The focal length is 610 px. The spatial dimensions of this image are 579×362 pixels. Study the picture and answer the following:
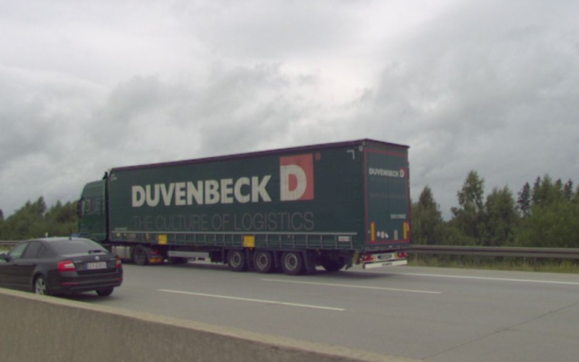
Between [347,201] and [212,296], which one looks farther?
[347,201]

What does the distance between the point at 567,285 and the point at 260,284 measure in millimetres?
8218

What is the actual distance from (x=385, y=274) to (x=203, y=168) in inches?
300

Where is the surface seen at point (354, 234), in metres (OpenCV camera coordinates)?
(1.89, 1.52, 17.70)

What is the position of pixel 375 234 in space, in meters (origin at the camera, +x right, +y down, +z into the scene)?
(2.47, 1.48, 17.18)

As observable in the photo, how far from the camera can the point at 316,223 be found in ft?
60.9

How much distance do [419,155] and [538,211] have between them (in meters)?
30.4

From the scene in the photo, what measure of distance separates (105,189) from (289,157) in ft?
36.0

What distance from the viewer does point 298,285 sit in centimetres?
1683

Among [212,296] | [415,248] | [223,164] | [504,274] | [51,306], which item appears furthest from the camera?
[223,164]

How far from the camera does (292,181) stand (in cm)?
1936

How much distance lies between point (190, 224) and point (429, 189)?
383 inches

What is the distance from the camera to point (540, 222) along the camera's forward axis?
4213 cm

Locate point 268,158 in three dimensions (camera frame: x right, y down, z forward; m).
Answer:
(-0.69, -0.70, 20.09)

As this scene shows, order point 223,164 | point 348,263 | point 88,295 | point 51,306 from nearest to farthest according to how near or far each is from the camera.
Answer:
point 88,295, point 51,306, point 348,263, point 223,164

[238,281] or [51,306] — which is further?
[238,281]

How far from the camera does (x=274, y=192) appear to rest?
783 inches

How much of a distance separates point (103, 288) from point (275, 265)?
8.67 m

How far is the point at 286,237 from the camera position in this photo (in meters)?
19.5

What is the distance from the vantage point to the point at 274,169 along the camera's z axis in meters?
19.9

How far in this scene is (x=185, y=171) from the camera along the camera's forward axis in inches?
907

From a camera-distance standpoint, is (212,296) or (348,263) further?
(348,263)

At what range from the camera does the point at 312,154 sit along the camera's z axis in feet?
61.8
